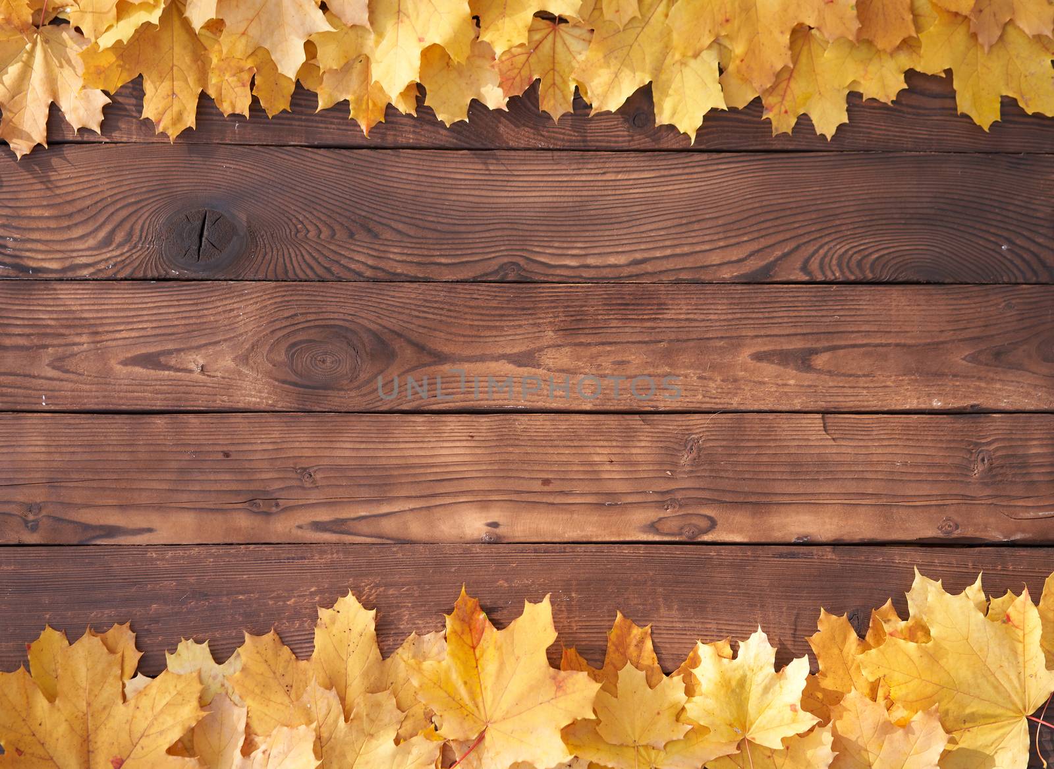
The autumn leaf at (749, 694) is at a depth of 27.8 inches.
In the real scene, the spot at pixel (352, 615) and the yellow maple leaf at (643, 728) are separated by 9.8 inches, point to point.
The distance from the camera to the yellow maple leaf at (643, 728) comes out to 27.4 inches.
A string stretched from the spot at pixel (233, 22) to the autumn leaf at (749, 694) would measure 26.2 inches.
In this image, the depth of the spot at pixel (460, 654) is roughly 27.6 inches.
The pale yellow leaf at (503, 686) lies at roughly 27.0 inches from the camera.
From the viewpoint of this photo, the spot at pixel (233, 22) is 26.8 inches away.
